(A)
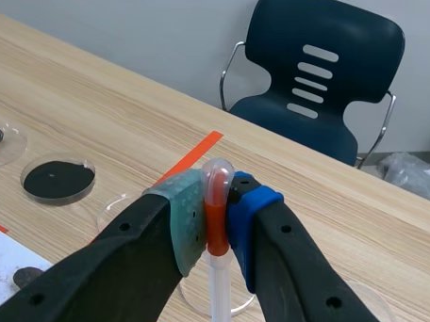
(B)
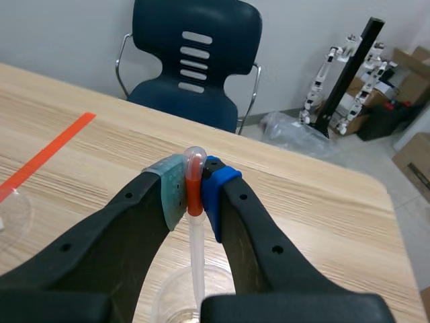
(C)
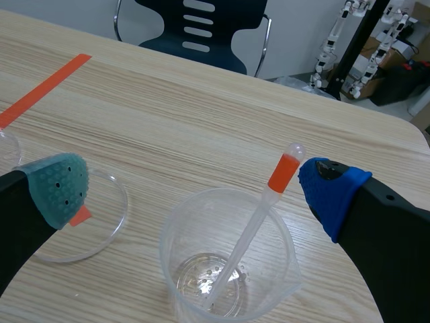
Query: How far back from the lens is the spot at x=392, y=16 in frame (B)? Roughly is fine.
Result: The camera is 56 in from the spot at x=392, y=16 in frame (B).
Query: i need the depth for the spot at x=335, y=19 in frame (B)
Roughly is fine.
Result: It's 52 in away.
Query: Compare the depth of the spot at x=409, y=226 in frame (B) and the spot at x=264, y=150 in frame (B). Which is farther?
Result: It would be the spot at x=409, y=226 in frame (B).
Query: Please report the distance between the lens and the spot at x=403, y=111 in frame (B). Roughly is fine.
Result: It's roughly 70 in from the lens.
